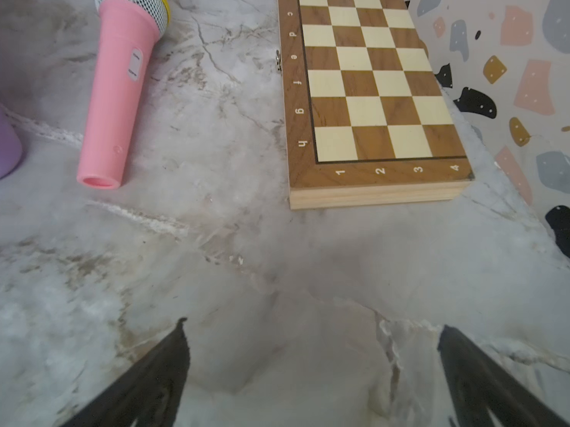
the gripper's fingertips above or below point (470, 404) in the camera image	above
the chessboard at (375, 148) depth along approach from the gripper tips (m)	0.103
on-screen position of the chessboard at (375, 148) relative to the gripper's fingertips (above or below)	above
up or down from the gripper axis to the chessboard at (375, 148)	up
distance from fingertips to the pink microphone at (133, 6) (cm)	25.1
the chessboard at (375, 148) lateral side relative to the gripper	right
